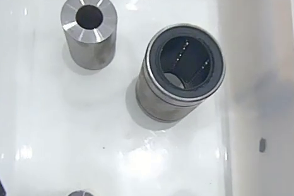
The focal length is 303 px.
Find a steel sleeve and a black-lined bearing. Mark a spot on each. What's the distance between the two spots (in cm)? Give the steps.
Steel sleeve: pixel (89, 31), depth ~ 20.2 cm
Black-lined bearing: pixel (175, 70), depth ~ 23.7 cm
Difference across the image ~ 6.2 cm
Depth difference = 23.7 - 20.2 = 3.5 cm
Distance = sqrt(difference across the image**2 + depth difference**2) = sqrt(6.2**2 + 3.5**2) = 7.1 cm
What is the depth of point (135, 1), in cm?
26.4
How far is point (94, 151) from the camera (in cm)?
24.2
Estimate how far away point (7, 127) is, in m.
0.232
